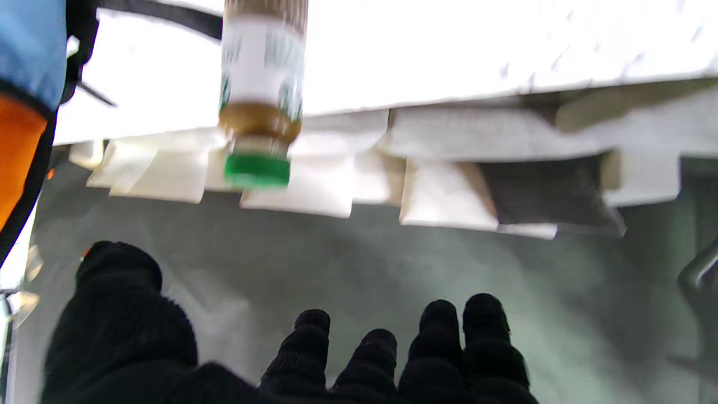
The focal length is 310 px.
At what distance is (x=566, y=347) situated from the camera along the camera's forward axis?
1.880 feet

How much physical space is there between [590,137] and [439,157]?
0.295 meters

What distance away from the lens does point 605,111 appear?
0.604m

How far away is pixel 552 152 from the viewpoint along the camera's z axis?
62.0 centimetres

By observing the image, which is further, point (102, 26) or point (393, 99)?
point (393, 99)

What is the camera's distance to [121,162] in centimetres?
93.1

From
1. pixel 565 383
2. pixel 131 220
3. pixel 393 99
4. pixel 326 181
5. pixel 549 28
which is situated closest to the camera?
pixel 549 28

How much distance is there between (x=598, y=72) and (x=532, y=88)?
6.8cm

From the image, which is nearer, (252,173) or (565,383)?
(252,173)

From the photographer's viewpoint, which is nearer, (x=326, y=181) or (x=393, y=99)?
(x=393, y=99)

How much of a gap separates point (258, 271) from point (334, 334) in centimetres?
24.1

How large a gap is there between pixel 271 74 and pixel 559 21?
0.268m

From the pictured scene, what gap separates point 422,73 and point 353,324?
527 mm

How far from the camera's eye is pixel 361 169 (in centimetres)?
72.8

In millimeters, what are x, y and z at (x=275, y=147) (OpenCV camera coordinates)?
(-46, -40, 183)

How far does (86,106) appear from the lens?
1.768 ft

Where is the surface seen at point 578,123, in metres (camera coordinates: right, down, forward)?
(0.458, -0.185, 0.615)

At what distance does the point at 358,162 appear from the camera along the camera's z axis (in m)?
0.732

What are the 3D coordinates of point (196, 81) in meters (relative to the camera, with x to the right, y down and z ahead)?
(-0.216, -0.184, 0.423)

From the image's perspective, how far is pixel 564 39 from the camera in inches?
11.63

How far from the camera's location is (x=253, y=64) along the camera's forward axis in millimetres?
173

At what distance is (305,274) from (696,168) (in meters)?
0.833

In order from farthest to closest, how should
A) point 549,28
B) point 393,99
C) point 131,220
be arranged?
point 131,220
point 393,99
point 549,28
